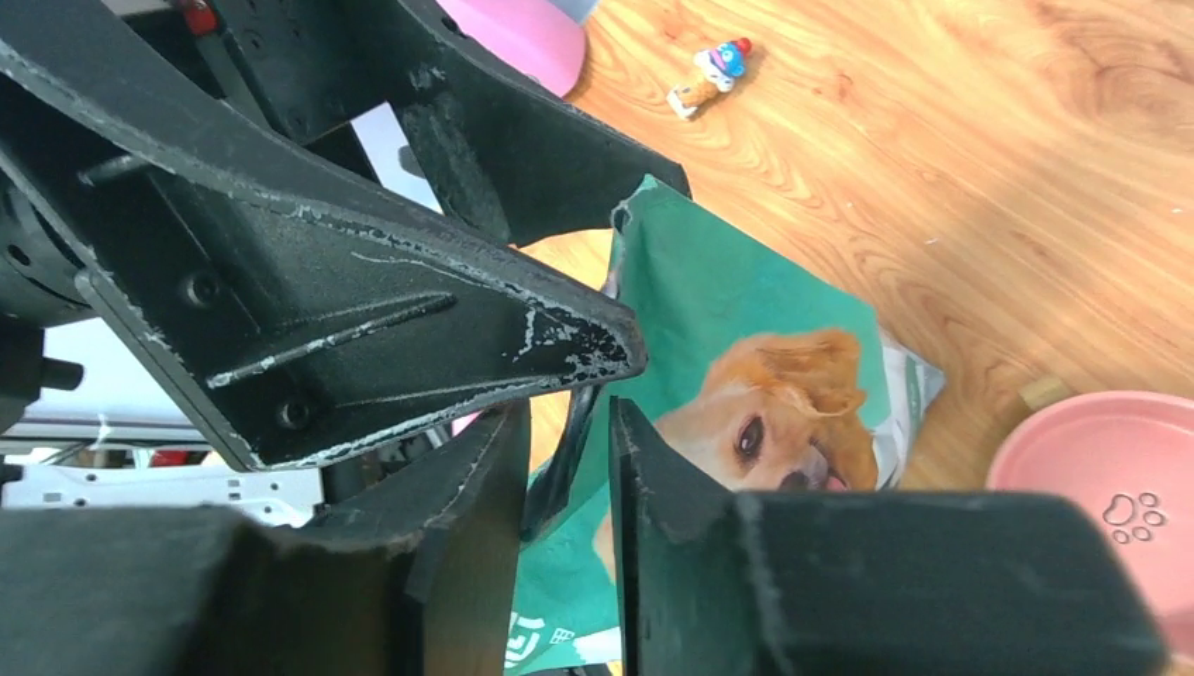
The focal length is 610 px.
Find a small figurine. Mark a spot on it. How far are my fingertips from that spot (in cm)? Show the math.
Where the fingertips would meet: at (566, 407), depth ≈ 14.9 cm
Small figurine: at (718, 62), depth ≈ 50.1 cm
Forward = object depth - fingertip depth = 50.1 - 14.9 = 35.2 cm
Right of the fingertips ≈ 11.3 cm
Down from the fingertips ≈ -24.5 cm
Total distance = √(forward² + right² + down²) = √(35.2² + 11.3² + (-24.5)²) = 44.4 cm
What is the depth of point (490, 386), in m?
0.12
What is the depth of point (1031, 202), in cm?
39.1
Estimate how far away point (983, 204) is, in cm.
40.7
